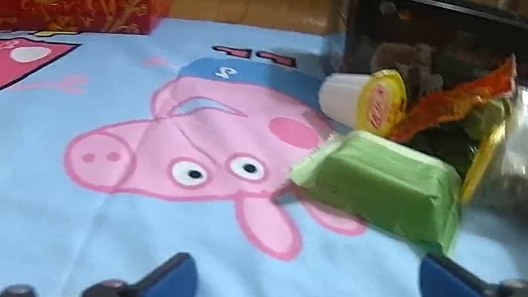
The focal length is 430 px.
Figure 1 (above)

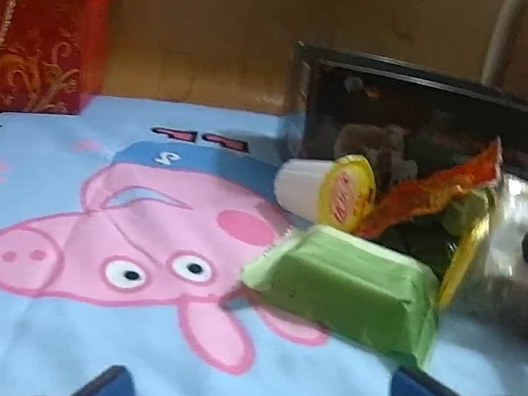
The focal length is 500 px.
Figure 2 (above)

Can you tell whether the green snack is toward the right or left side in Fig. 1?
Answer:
right
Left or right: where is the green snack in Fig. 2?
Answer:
right
